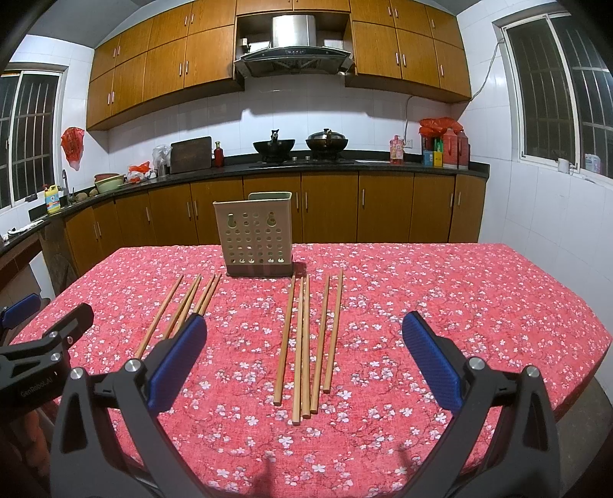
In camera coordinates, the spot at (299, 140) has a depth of 190 centimetres.
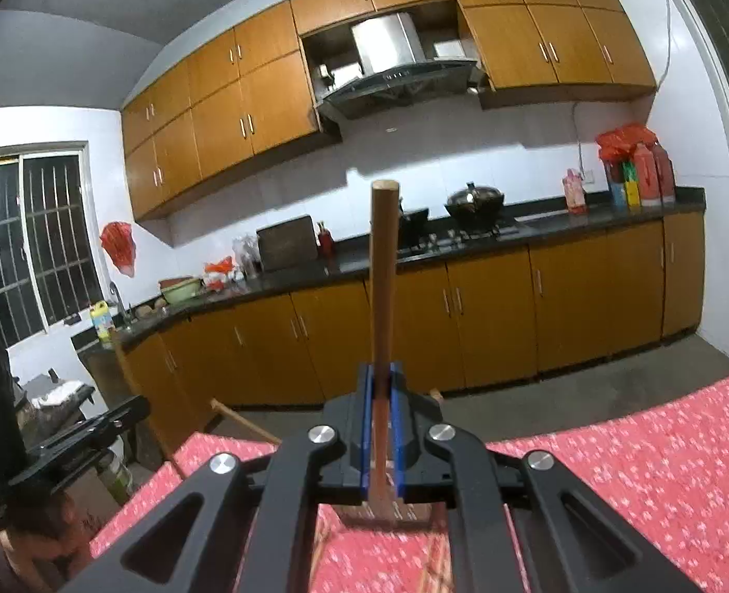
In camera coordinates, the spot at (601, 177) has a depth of 152 centimetres.
